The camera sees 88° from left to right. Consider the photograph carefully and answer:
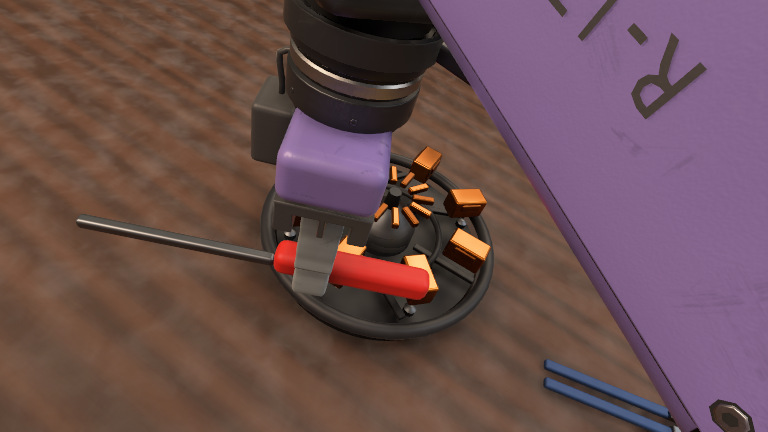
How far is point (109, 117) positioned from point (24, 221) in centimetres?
19.4

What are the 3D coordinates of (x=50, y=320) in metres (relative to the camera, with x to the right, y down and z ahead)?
(-0.308, 0.097, 0.366)

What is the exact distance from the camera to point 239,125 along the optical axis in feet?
1.992

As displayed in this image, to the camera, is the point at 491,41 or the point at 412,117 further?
the point at 412,117

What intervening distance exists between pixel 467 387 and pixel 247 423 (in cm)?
21.9

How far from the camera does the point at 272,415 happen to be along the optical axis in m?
0.357

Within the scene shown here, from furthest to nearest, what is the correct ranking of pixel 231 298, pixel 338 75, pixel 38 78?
pixel 38 78 > pixel 231 298 > pixel 338 75

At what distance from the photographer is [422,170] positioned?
50.7 centimetres

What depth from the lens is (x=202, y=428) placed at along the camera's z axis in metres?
0.338

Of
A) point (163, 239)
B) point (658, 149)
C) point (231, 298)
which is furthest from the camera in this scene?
point (231, 298)

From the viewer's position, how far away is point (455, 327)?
46.2 centimetres

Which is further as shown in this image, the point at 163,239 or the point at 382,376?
the point at 382,376

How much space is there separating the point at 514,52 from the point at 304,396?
378 millimetres

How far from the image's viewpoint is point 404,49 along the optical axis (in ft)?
0.489

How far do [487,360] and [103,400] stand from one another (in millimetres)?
370

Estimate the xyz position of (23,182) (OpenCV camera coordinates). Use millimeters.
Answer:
(-414, -38, 454)

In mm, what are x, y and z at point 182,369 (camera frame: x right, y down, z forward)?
(-186, 141, 365)

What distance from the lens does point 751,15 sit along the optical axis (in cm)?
4.0

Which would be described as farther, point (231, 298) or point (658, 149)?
point (231, 298)

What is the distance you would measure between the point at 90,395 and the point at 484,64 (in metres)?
0.415

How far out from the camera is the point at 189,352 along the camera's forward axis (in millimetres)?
376

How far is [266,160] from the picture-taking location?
211 millimetres

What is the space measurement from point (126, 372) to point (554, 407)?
1.392 ft
